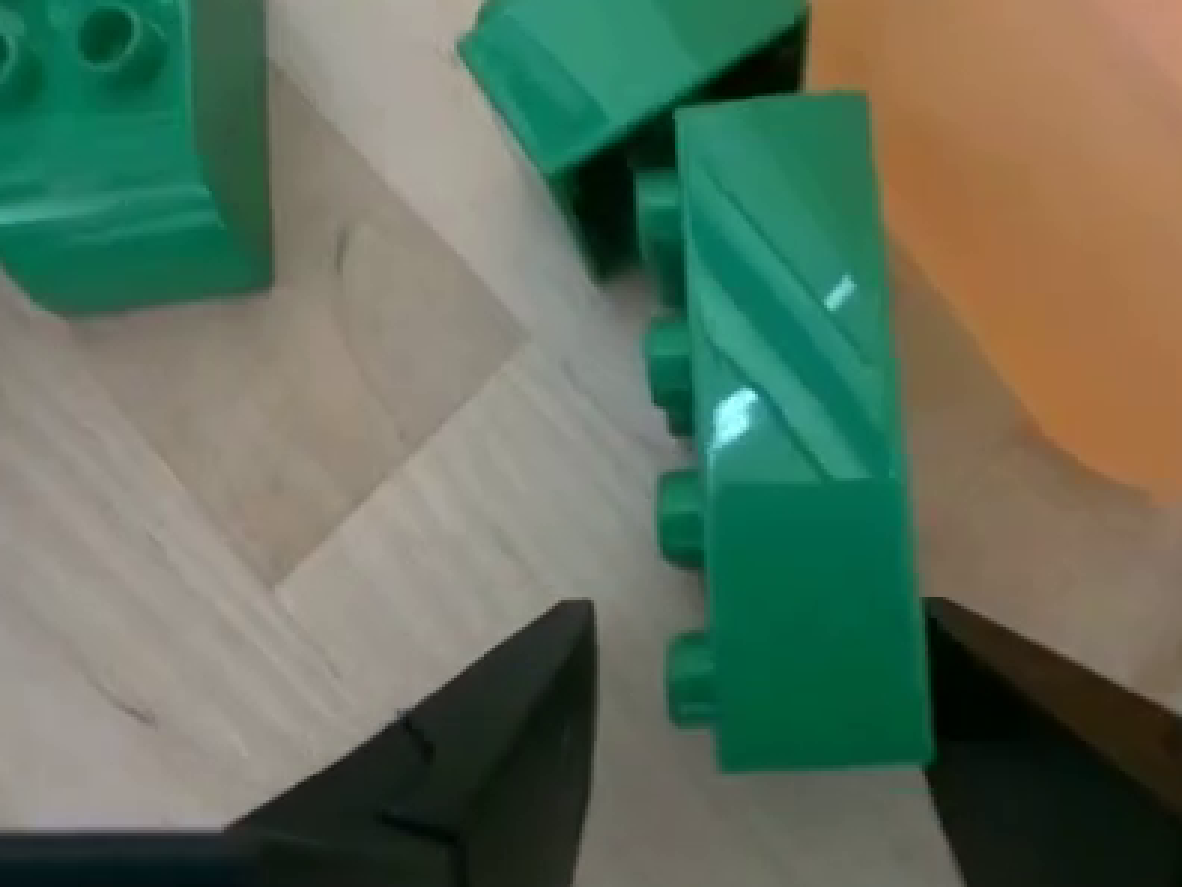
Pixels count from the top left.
Need the small green block at 801,676's length.
Approximately 2.3 inches.

Could a parallel gripper set to 1.5 inches close around the small green block at 801,676?
Yes.

The small green block at 801,676 is how far from the camera?
Approximately 3.1 inches.

